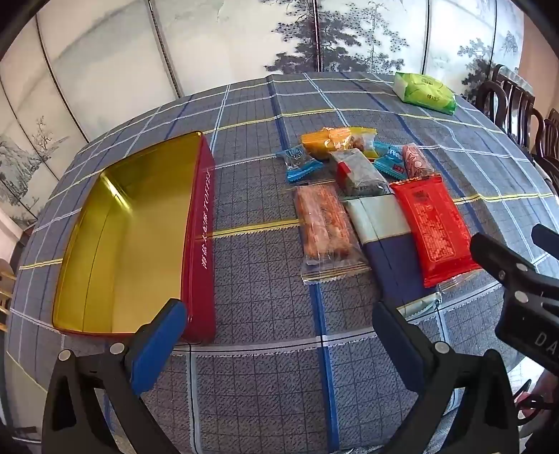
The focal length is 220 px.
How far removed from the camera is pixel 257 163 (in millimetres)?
268

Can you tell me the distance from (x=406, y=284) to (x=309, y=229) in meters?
0.09

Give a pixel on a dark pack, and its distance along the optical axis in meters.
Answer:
[356,169], 0.204 meters

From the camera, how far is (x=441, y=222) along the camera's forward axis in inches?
5.96

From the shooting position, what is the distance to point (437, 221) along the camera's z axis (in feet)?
0.50

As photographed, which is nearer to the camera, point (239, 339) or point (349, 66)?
point (239, 339)

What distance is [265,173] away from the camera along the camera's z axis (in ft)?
0.83

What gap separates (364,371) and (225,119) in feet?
1.35

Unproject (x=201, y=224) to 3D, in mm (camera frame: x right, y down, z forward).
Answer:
(-66, -3, 181)

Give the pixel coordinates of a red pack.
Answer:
(431,227)

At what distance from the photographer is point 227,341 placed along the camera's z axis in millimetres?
150

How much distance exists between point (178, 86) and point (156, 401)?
0.85 meters

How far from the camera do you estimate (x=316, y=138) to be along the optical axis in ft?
0.75

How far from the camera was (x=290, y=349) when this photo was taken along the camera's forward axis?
0.14 meters

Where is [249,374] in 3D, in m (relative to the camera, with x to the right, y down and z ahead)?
(-0.022, 0.107, 0.133)

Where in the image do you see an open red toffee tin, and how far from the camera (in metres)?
(202, 244), 0.173 metres

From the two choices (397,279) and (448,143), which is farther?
(448,143)

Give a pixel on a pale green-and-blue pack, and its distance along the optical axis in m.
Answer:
[377,219], 0.181 m

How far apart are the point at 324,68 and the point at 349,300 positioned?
2.484 ft

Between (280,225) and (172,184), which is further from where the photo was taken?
(172,184)

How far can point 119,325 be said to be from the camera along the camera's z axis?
0.558 ft
